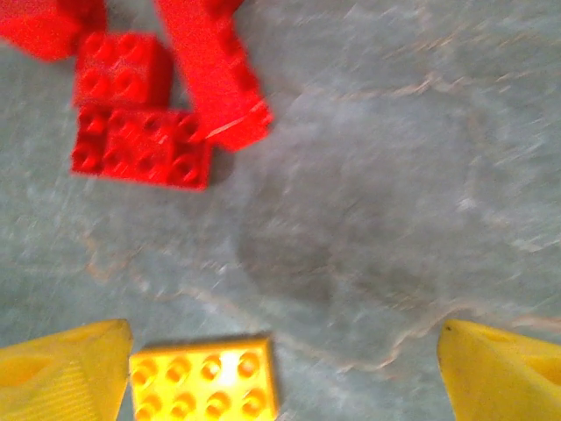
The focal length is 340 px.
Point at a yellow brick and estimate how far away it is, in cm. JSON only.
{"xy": [221, 381], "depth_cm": 14.5}
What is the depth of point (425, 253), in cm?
14.1
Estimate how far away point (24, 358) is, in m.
0.071
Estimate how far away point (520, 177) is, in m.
0.136
